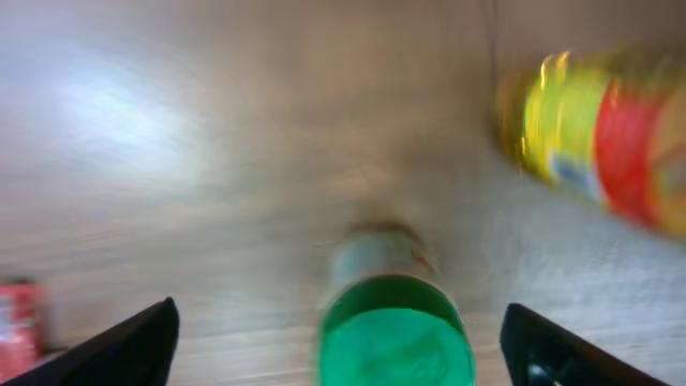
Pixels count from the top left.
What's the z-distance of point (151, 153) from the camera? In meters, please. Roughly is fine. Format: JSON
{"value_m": 0.21}

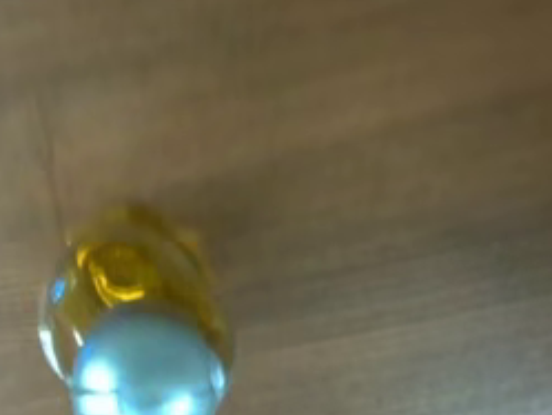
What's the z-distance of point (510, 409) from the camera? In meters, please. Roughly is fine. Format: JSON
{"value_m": 0.34}

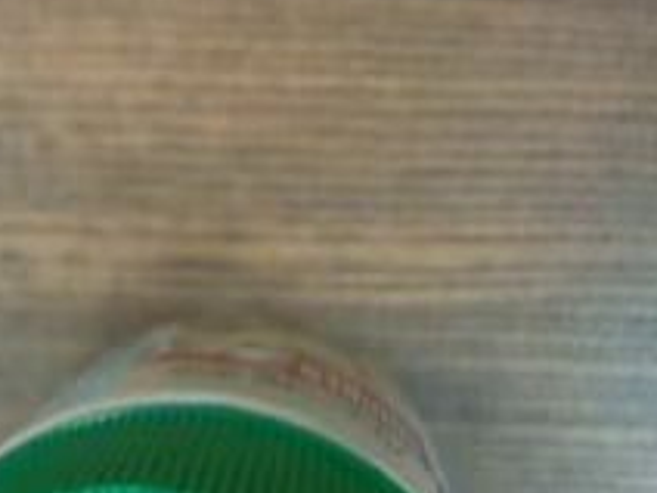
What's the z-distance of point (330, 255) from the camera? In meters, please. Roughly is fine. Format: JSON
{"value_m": 0.17}

